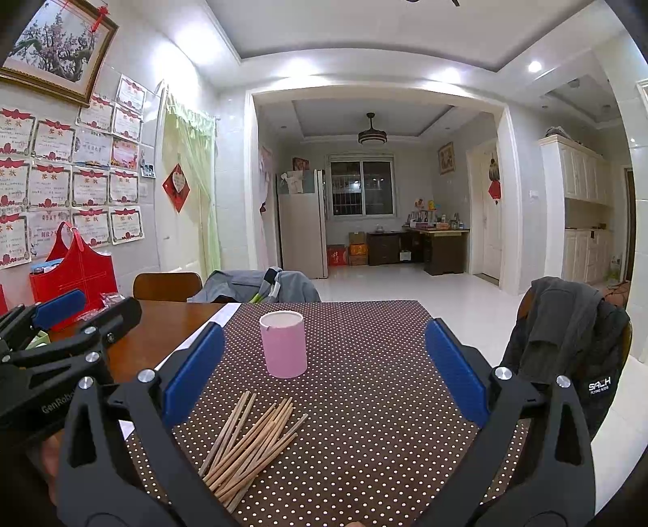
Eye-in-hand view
[INFO] 3D dist the upright pink cylindrical holder at column 284, row 343 to the brown dotted tablecloth at column 365, row 385 (cm): 16.0
[INFO] the upright pink cylindrical holder at column 284, row 343 physical width (cm): 7.9
[INFO] distance camera to the upright pink cylindrical holder at column 284, row 343 (cm): 41.7
